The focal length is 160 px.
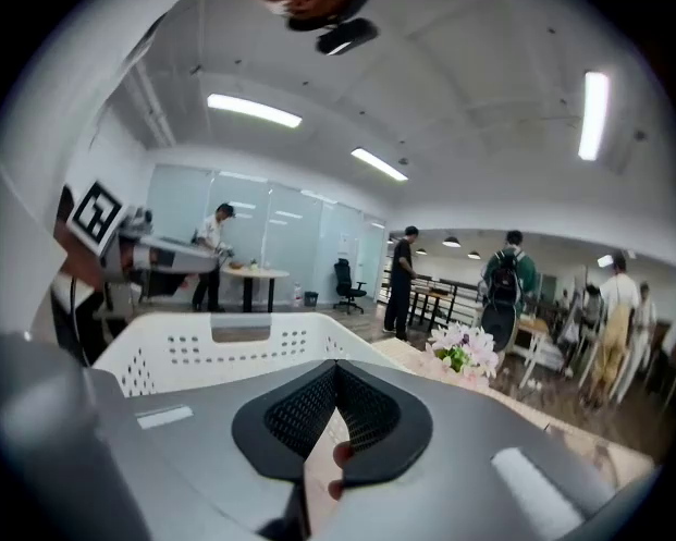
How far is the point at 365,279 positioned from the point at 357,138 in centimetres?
316.7

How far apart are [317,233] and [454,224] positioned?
2.782m

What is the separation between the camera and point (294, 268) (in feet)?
10.120

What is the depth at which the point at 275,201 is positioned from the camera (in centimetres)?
270.4

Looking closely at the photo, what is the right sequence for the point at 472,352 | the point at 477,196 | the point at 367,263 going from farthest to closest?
the point at 367,263 > the point at 477,196 > the point at 472,352

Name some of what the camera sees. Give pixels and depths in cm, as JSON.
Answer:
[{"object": "flowers", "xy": [463, 348], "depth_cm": 30.6}]

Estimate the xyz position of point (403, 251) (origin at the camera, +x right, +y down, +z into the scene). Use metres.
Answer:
(0.957, -0.274, 2.304)

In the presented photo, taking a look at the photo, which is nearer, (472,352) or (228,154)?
(472,352)

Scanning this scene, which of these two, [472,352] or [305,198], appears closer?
[472,352]

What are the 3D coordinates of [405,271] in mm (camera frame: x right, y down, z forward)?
(979, 13, 2278)

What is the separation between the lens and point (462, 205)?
105.97 inches

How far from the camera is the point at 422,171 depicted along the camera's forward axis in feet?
10.601

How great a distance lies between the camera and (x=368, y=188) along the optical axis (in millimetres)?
3704

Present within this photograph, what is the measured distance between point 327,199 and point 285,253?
137.6 centimetres

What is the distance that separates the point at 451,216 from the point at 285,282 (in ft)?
11.729

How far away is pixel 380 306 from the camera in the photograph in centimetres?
382.9

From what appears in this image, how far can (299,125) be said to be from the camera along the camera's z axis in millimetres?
2438

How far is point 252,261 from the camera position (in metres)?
2.354
